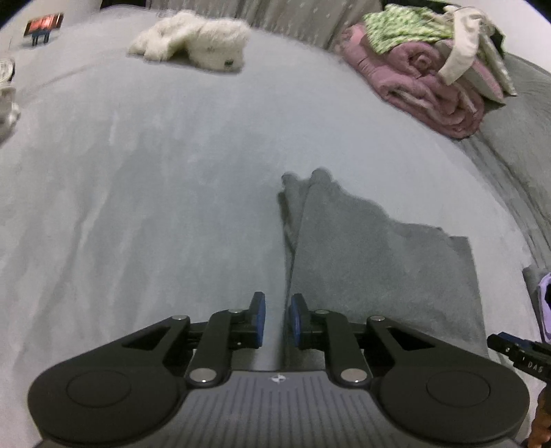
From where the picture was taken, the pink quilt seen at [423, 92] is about 73.5 cm away.
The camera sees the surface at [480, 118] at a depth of 76.2 cm.
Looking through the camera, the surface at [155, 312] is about 14.5 cm away.
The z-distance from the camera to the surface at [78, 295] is 12.7 cm.
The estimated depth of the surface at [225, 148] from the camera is 27.0 cm.
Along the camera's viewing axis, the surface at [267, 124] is 33.9 cm out.
